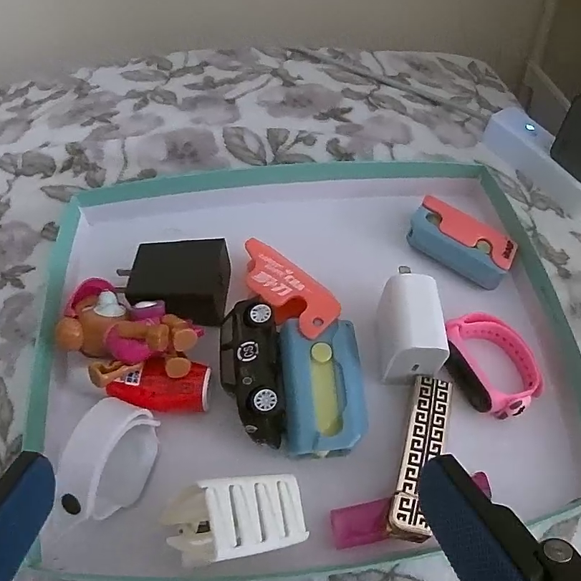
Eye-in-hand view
Does the width of the black toy car located at (251, 353) exceed 6.9 cm? Return JSON. -> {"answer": false}
The black toy car located at (251, 353) remains still. In the picture, must the tray located at (334, 217) travel down or up to get to it? Return JSON. -> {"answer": "down"}
